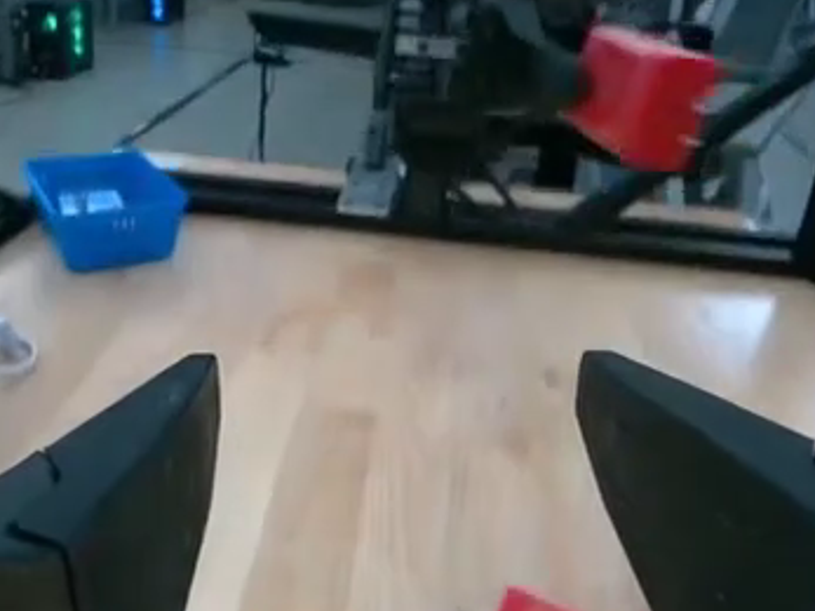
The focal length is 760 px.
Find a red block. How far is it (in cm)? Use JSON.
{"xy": [635, 116], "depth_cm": 31.5}
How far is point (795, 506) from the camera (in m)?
0.063
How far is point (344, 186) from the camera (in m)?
0.796
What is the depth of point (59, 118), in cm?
387.6
